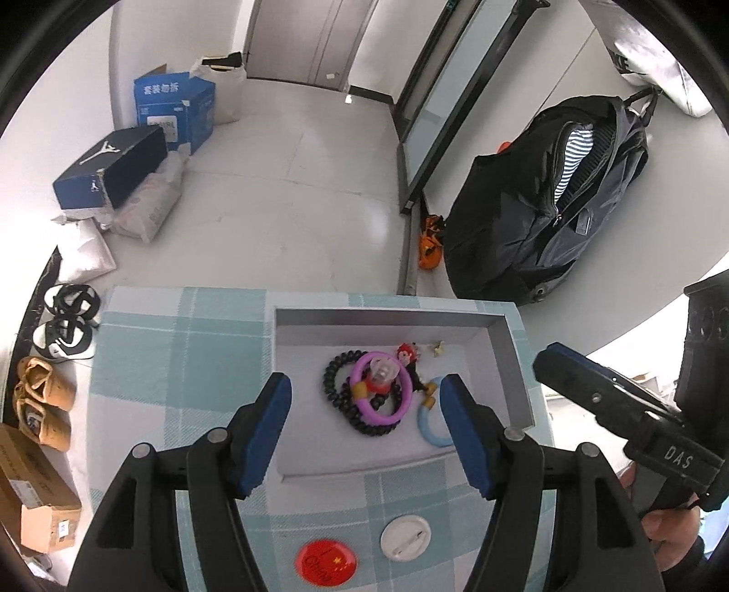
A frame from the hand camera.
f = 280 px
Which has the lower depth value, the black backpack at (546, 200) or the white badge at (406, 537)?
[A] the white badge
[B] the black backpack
A
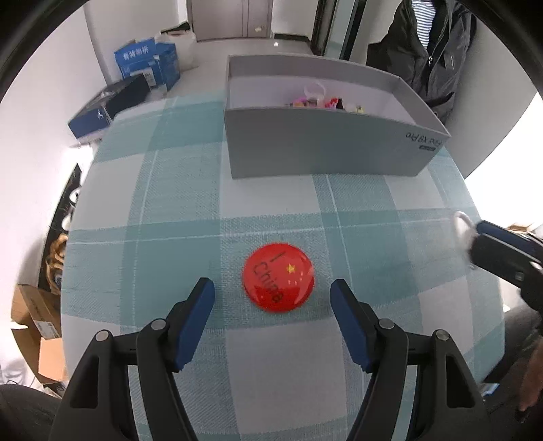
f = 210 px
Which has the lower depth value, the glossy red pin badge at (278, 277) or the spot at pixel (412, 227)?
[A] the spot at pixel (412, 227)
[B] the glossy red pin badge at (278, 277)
B
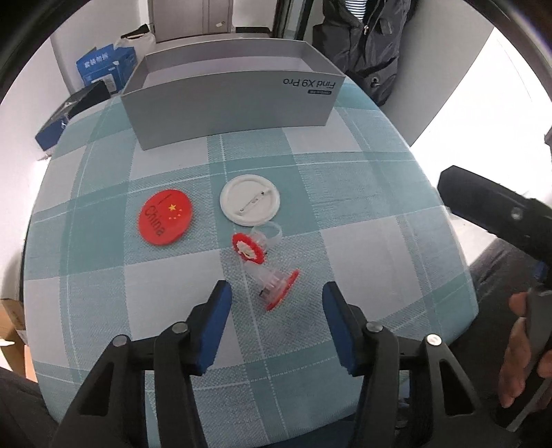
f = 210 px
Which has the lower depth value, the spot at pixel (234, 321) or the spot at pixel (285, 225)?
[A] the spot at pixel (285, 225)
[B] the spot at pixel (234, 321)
B
